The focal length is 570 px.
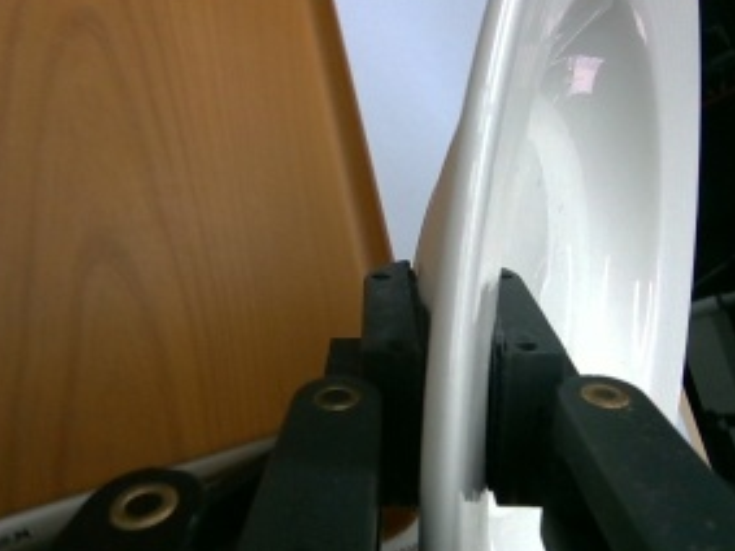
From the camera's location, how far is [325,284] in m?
0.243

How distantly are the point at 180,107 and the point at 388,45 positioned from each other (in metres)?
0.172

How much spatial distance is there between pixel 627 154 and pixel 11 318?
191mm

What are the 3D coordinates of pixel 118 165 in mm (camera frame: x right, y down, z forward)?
(-86, -38, 198)

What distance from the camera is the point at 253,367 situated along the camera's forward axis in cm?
20.6

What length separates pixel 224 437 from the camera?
0.190 m

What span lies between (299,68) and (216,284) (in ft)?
0.430

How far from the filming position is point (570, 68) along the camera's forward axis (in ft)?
0.539

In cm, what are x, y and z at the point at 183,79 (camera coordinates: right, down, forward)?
(-7.4, -7.9, 23.0)

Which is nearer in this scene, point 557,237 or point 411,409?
point 411,409

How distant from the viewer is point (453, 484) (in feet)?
0.218

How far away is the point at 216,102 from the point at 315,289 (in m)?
0.088

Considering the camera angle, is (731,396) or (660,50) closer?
(660,50)

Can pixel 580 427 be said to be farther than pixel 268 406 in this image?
No

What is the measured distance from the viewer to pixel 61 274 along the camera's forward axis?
17.5cm

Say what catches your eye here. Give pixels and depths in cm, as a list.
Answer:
- tray [84,237]: 18.3 cm
- plate [567,198]: 17.8 cm

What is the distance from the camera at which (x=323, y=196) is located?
262mm

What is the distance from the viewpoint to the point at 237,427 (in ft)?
0.638
